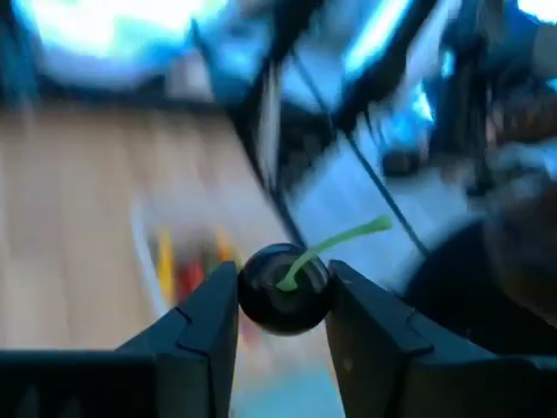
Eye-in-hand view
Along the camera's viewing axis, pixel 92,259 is 38.0 cm out.
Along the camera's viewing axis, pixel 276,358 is 40.9 cm out.
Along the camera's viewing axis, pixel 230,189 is 52.4 cm out.
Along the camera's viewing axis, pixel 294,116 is 66.2 cm out.
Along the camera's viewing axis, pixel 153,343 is 5.9 cm out.
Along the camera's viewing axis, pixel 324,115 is 69.4 cm out.
